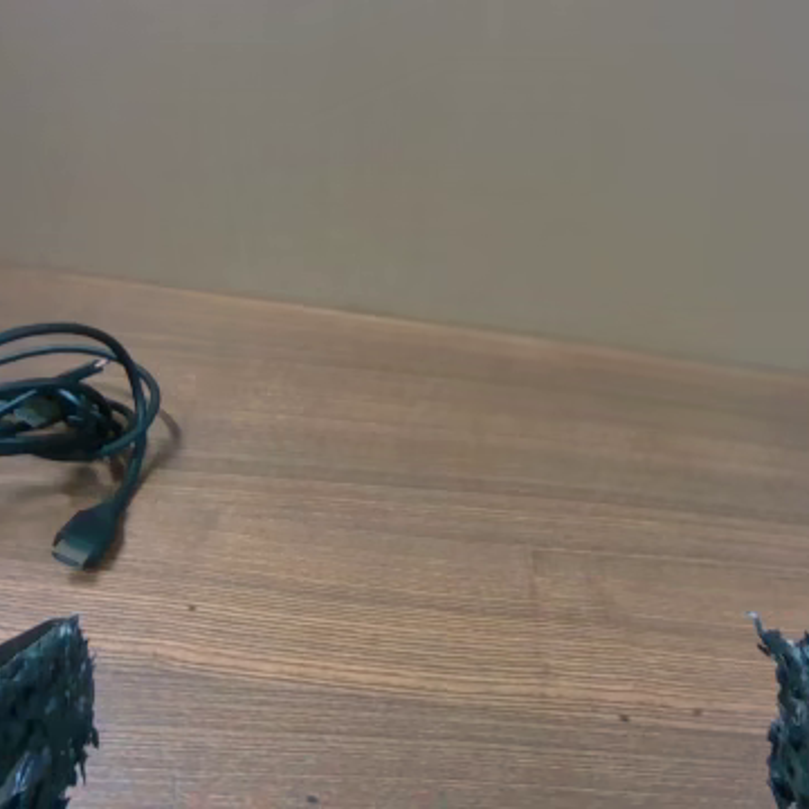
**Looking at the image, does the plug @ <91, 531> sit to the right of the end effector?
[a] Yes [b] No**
[b]

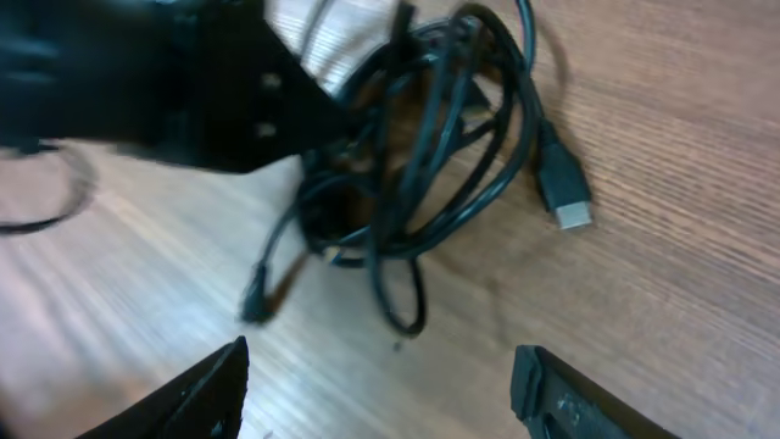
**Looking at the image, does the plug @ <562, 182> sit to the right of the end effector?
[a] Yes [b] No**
[a]

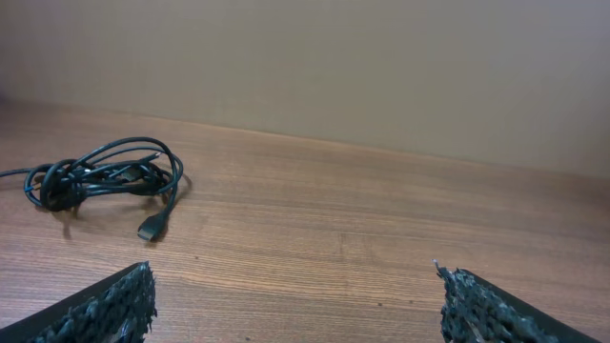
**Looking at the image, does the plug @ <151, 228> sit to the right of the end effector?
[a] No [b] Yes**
[a]

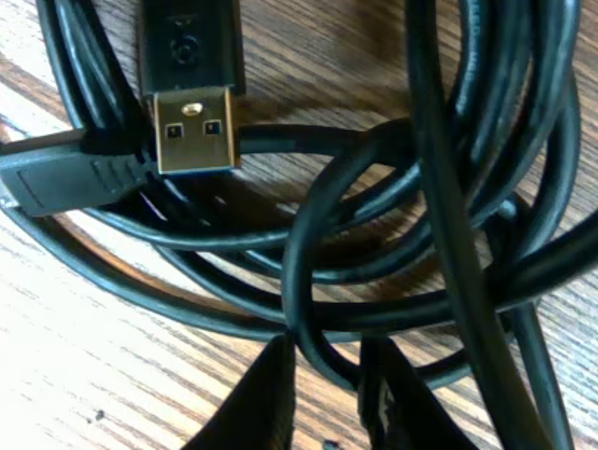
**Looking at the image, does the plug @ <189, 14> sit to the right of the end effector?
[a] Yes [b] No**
[b]

